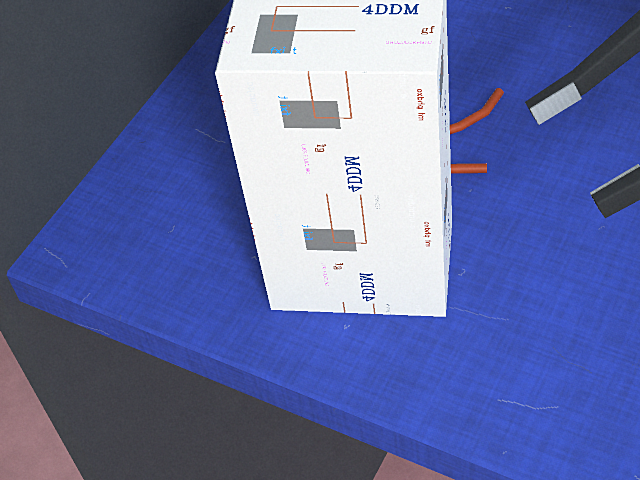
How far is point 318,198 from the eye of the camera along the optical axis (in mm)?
572

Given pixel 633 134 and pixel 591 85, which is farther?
pixel 633 134

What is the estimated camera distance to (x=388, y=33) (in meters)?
0.517

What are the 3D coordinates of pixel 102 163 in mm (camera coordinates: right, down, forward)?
(-138, -49, 740)

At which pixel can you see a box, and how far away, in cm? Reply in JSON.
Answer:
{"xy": [343, 150], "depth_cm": 54.3}

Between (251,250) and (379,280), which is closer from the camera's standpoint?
(379,280)

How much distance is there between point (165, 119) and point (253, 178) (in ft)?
0.689

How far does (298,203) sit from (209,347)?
0.113 m

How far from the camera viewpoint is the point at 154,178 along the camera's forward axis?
2.385ft

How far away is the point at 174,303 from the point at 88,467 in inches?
10.13

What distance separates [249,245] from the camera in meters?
0.685

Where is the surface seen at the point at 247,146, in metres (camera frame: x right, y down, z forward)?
(-0.034, -0.044, 0.549)

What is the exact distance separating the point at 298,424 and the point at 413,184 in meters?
0.715

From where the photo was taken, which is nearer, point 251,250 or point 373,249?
point 373,249

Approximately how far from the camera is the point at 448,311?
25.22 inches

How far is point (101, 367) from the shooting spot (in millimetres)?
826

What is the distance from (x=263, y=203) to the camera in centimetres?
58.0

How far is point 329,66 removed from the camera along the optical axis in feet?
1.664
